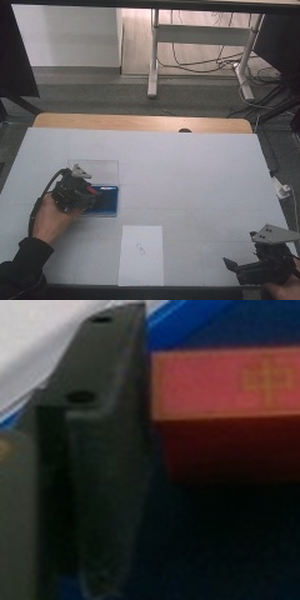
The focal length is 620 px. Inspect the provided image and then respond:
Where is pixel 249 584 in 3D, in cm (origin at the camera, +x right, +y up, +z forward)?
(2.0, -2.6, 12.0)

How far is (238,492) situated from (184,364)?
3.8cm

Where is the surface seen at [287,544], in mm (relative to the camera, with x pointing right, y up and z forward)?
(27, -18, 121)

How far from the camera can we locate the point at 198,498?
0.412 ft

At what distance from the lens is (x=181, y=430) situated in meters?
0.097

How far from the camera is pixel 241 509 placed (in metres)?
0.124

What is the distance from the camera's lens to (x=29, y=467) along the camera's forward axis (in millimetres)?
74

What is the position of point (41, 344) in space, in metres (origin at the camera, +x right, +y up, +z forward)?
(-0.026, 0.026, 0.155)

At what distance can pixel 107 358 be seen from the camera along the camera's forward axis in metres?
0.090

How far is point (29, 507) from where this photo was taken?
67mm

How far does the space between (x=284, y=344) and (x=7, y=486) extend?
0.081m

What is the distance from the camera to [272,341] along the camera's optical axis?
5.23 inches

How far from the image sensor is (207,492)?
0.126 metres

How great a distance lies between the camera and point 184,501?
126 mm
